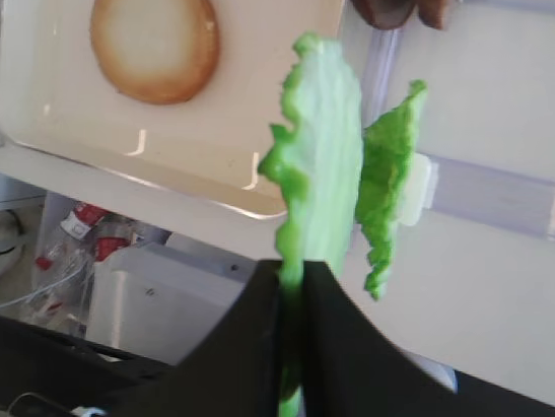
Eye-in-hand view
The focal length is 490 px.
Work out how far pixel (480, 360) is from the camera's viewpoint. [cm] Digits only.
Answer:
31.1
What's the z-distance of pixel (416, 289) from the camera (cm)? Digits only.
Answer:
31.8
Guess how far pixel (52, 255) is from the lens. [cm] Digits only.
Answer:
117.2
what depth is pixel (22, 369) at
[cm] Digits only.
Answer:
48.1
